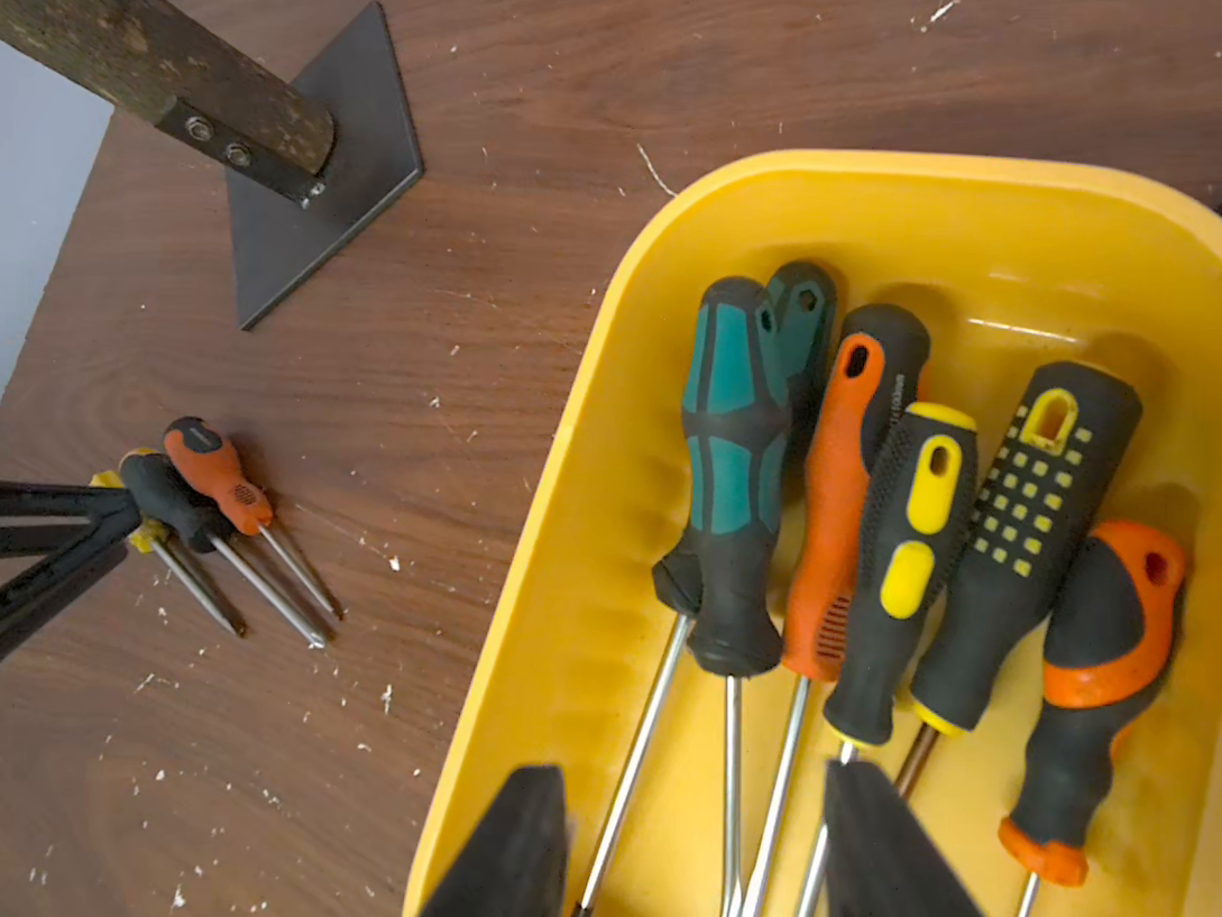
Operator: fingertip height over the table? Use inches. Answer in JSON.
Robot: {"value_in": 5.6}
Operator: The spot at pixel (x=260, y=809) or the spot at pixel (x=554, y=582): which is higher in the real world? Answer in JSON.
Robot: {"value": "spot at pixel (x=554, y=582)"}
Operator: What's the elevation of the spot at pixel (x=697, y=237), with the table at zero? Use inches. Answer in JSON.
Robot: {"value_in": 2.3}
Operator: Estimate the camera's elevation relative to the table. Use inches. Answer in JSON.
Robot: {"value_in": 9.4}
